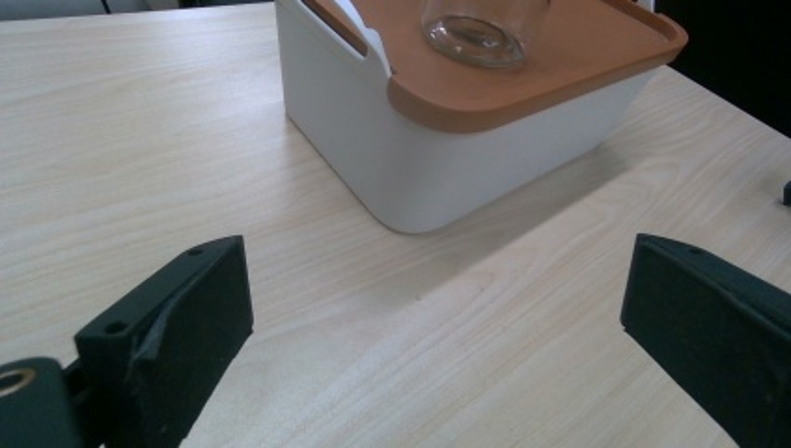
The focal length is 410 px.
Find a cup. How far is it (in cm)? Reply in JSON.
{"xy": [482, 32], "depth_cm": 20.7}
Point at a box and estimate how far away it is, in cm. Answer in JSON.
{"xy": [435, 131], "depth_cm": 18.0}
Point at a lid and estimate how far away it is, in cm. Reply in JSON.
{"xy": [605, 42], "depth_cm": 26.9}
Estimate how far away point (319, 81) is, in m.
0.233
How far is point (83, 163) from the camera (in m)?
0.239
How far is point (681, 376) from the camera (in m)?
0.077
